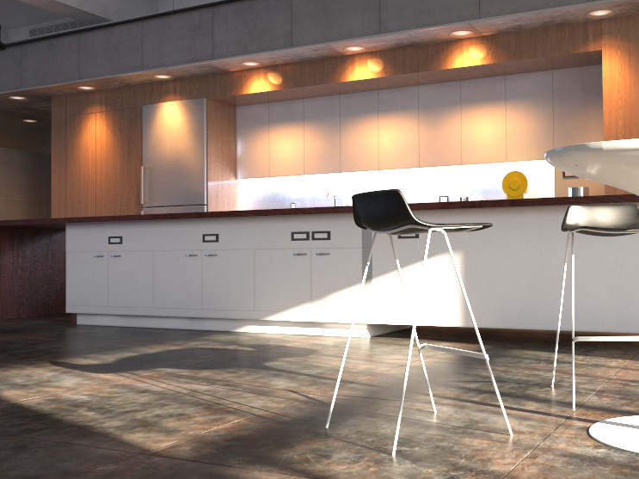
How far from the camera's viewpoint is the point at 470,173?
321 inches

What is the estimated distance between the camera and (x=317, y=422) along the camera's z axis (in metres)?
2.81

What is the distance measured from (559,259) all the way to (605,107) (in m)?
2.49

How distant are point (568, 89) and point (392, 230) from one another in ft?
18.2

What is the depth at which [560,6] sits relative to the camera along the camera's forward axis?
643 centimetres

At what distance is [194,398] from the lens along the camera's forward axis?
3.33 m

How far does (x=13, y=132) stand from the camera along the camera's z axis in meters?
11.3

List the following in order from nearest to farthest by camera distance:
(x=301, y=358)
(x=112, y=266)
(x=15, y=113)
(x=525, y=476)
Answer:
(x=525, y=476) < (x=301, y=358) < (x=112, y=266) < (x=15, y=113)

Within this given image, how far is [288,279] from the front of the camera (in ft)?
19.3

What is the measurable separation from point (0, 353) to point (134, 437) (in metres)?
2.80

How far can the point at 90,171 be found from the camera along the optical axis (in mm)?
9892

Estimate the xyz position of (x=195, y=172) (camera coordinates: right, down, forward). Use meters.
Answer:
(-1.44, -0.78, 8.98)

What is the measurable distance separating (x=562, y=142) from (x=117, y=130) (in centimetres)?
543

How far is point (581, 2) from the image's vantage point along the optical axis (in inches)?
249

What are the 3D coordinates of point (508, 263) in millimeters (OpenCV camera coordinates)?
(1259, 160, 4997)

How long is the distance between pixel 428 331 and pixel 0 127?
7.83m

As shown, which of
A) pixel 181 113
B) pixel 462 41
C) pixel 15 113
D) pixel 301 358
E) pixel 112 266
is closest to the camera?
pixel 301 358

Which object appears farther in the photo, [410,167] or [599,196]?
[410,167]

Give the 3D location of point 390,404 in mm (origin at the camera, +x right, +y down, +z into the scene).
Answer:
(293, 674, 3103)

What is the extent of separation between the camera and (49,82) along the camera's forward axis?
31.4ft

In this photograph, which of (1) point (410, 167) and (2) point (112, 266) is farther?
(1) point (410, 167)

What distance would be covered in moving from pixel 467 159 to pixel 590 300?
342 cm

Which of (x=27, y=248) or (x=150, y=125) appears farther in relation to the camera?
(x=150, y=125)
